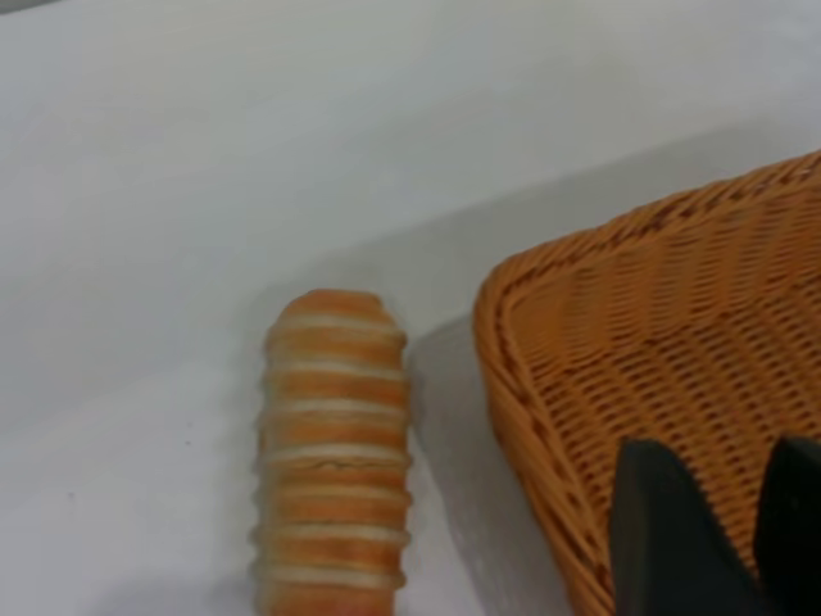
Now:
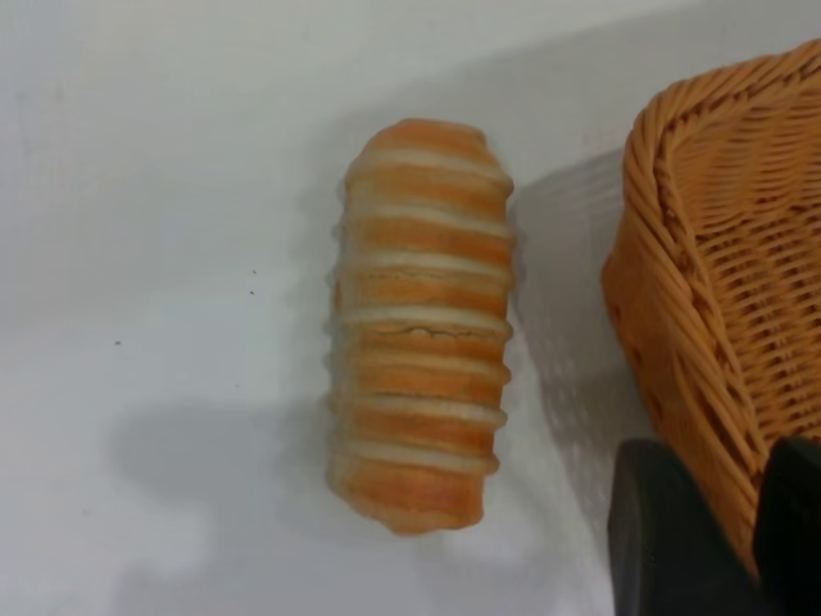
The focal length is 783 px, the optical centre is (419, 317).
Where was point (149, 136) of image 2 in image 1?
[100, 317]
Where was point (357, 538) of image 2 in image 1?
out of view
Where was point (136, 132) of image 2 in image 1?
[89, 315]
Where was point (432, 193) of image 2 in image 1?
[336, 349]
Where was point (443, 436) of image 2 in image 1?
[350, 557]
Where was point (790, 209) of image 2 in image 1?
[644, 343]
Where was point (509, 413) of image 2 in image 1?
[416, 534]
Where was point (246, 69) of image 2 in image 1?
[183, 257]
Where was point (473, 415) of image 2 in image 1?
[378, 535]
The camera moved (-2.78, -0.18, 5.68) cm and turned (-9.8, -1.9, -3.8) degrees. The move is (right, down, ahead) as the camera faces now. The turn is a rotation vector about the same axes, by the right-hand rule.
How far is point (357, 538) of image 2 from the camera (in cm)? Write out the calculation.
In image 1: out of view, so can't triangulate
Depth by eye: about 28.6 cm
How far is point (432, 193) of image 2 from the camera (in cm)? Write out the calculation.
In image 1: (336, 349)
Lens distortion: small
With the camera's turn undone = (336, 349) rotated by (9.8, 1.9, 3.8) degrees = (364, 210)
Parallax in x = 364 - 432 = -68 px
Pixels from centre = 364 - 419 = -55 px
Depth = (focal length * move right - pixels from centre * move ahead) / parallax = (783 * (-2.78) - (-55) * 5.68) / (-68) = (-2176.74 - (-312.4)) / (-68) = -1864.34 / (-68) = 27.4 cm
